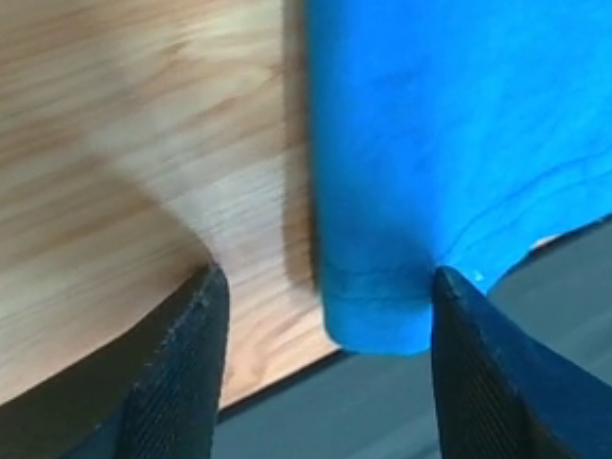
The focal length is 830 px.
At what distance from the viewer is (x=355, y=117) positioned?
128 millimetres

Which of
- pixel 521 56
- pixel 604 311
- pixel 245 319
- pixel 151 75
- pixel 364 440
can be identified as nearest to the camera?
pixel 151 75

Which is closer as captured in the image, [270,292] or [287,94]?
[287,94]

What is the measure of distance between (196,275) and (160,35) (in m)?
0.04

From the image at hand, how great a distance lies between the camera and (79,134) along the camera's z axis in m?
0.12

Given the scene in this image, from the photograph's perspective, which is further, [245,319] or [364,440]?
[364,440]

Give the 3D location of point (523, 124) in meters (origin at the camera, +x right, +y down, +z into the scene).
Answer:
(0.040, -0.019, 0.151)

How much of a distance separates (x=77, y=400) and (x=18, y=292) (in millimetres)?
45

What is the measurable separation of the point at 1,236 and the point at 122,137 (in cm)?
2.2

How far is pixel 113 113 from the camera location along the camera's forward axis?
0.12m

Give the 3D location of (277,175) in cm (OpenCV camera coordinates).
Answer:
(-0.5, -0.9, 13.8)

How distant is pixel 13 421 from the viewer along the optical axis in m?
0.08

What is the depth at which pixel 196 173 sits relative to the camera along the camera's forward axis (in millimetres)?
130

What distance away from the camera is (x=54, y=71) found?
0.11 meters

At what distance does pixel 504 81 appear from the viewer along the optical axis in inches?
5.53

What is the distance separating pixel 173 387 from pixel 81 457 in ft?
0.10

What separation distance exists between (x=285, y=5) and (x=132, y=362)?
53mm

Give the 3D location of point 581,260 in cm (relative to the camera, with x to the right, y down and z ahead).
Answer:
(6.9, 0.8, 20.8)

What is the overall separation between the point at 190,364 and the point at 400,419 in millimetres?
112

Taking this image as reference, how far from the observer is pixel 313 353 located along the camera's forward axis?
0.587 feet

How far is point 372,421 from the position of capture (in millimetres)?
207

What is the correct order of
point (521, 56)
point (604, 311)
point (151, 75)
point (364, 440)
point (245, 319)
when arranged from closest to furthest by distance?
point (151, 75) → point (521, 56) → point (245, 319) → point (364, 440) → point (604, 311)

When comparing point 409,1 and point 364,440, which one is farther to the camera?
point 364,440
